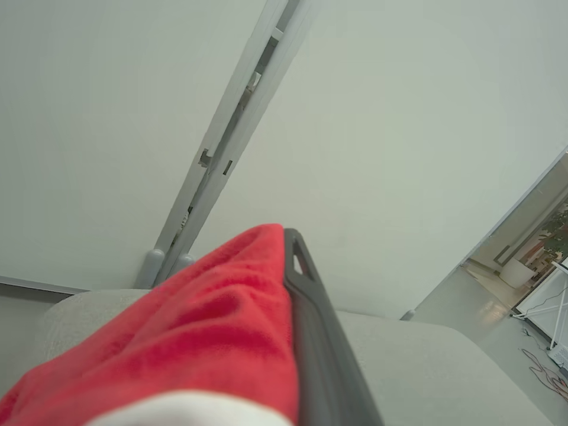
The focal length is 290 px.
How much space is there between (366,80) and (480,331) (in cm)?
241.4

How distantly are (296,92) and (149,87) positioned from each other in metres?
0.274

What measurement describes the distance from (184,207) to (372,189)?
477 mm

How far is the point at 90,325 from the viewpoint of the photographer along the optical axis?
0.318m

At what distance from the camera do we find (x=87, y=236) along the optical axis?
22.95 inches

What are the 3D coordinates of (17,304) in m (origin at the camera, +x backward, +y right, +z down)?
(-0.588, -0.583, 0.201)

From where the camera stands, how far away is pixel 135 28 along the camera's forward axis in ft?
1.425

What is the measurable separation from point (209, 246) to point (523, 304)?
12.215 ft

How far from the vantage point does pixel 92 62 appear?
43.8 cm

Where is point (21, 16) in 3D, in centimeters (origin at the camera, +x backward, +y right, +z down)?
(-37.7, -37.8, -28.4)

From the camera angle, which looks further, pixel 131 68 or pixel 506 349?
pixel 506 349

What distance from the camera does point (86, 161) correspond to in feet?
1.671

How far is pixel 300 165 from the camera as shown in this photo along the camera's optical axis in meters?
0.665

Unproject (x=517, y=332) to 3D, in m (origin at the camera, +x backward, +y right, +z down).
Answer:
(-2.698, 2.159, 1.109)

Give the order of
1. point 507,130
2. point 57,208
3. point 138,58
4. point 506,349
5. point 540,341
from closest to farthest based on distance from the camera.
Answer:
point 138,58, point 57,208, point 507,130, point 506,349, point 540,341

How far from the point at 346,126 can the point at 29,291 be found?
818mm

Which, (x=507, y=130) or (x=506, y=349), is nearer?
(x=507, y=130)

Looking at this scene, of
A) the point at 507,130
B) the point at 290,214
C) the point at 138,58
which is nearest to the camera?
the point at 138,58

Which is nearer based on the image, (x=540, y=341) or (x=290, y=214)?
(x=290, y=214)

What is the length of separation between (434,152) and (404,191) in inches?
5.04

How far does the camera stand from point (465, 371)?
27.24 inches

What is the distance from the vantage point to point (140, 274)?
0.672 metres

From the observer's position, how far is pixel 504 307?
3155mm
